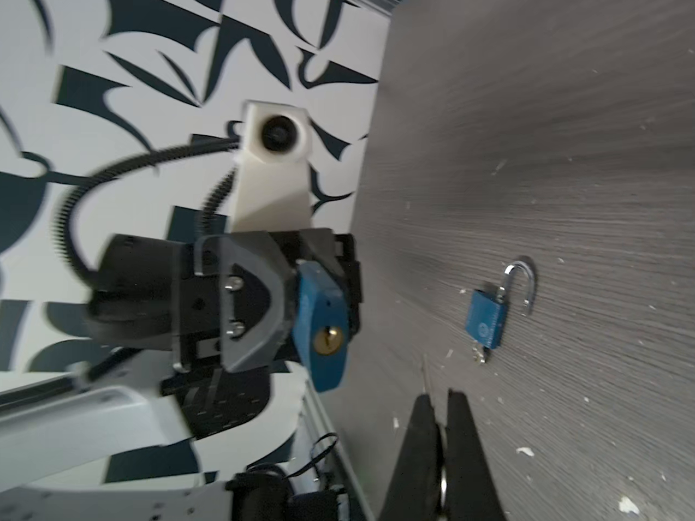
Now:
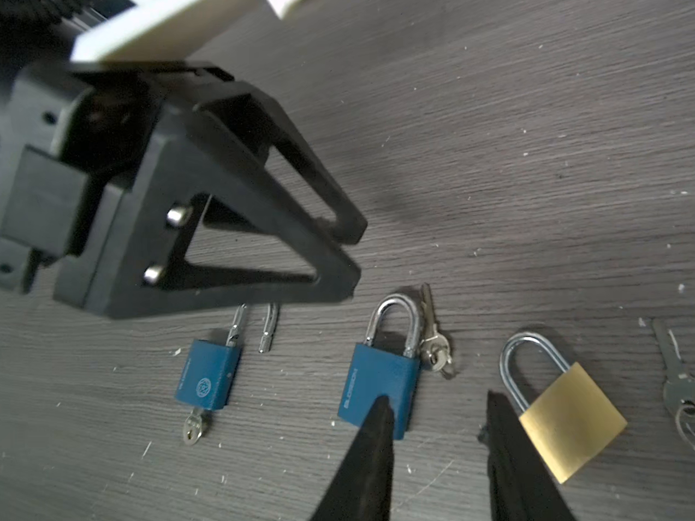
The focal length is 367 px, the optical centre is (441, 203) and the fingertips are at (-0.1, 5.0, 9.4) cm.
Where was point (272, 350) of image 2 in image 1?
[532, 316]
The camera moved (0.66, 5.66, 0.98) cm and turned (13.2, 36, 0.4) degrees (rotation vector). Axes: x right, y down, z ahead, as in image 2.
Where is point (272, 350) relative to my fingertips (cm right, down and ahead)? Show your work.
Match in image 1: (532, 316)
Lens distortion: small
Corrected for the turn = (532, 316) rotated by (-13.2, -36, -0.4) degrees = (289, 429)
Parallax in y = 429 - 350 = 79 px
Pixels from centre = 429 - 203 = 226 px
Depth = (focal length · move down - pixels from centre · move ahead) / parallax = (367 · 5.66 - 226 · 0.98) / 79 = (2077.22 - 221.48) / 79 = 1855.74 / 79 = 23.5 cm
Right of the camera ≈ -10.7 cm
Down from the camera ≈ 8.8 cm
From the fingertips = (right, down, depth) - fingertips = (-10.7, 8.8, 23.5) - (-0.1, 5.0, 9.4) = (-10.6, 3.8, 14.1) cm
If I closed now, would that point be between the fingertips? no
